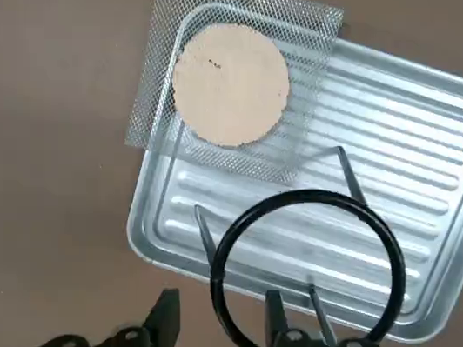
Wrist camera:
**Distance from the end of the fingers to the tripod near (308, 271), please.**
The gap is 12.8 cm.

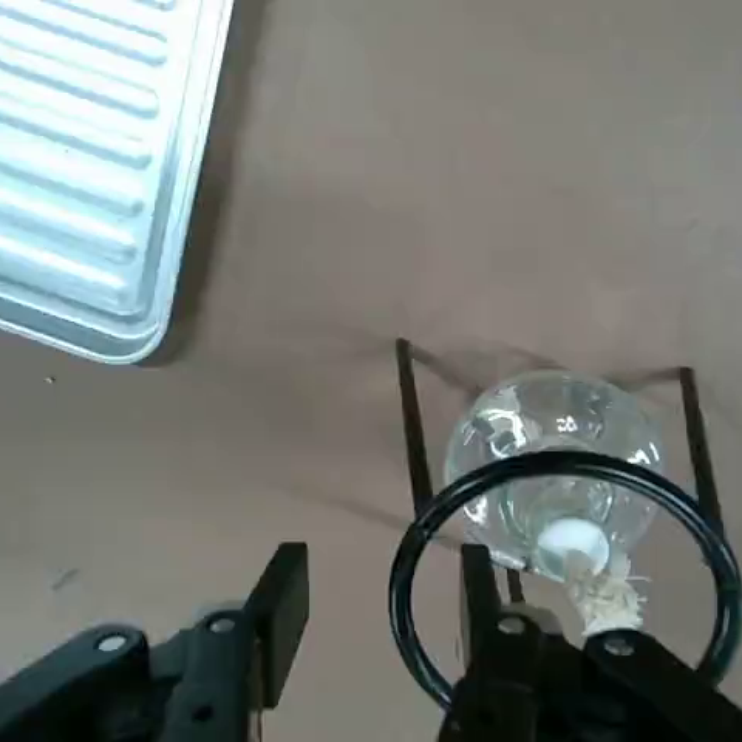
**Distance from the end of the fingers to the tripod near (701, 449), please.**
The gap is 15.2 cm.

